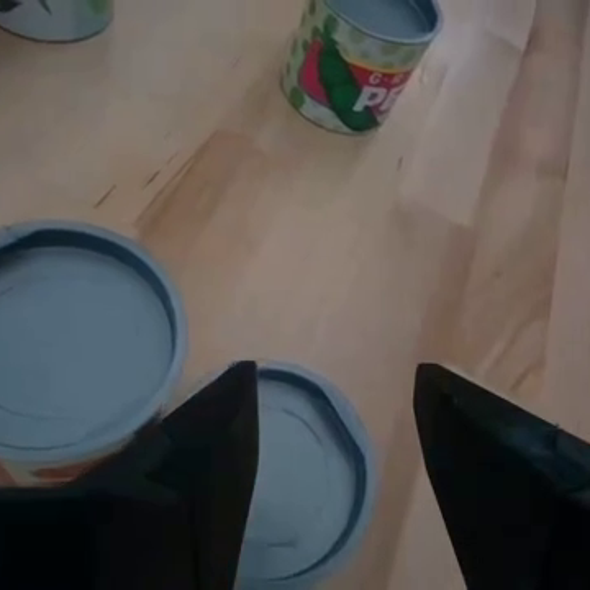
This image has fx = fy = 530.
fingertip offset to the can seen at [364, 38] ... Right: 1.9 centimeters; up: 8.4 centimeters; forward: 16.4 centimeters
fingertip-to-blue-grey lid seen at [43, 341] distance ... 8.0 centimeters
